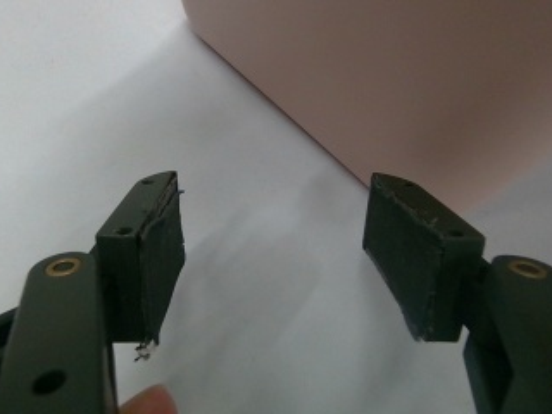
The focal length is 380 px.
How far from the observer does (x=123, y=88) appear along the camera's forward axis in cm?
15.6

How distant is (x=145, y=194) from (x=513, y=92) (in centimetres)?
8.2

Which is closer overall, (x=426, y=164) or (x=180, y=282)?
(x=426, y=164)

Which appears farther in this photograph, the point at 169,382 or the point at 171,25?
the point at 171,25

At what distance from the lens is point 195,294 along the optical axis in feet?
0.401

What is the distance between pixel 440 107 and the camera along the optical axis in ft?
0.310

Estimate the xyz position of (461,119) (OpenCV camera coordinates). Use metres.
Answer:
(0.044, -0.021, 0.092)

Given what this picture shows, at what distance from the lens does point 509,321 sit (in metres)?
0.063

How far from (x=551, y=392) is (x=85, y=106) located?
16.7 centimetres

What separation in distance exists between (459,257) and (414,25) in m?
0.052

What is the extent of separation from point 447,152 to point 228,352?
0.086m

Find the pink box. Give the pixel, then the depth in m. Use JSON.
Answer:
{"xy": [421, 78], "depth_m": 0.093}

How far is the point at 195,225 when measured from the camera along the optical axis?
0.435ft

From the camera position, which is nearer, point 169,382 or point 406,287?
point 406,287

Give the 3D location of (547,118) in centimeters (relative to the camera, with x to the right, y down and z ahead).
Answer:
(5.6, -1.8, 8.0)

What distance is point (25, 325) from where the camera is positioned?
5.5cm

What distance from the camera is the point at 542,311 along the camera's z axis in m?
0.063

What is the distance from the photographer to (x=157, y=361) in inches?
4.44
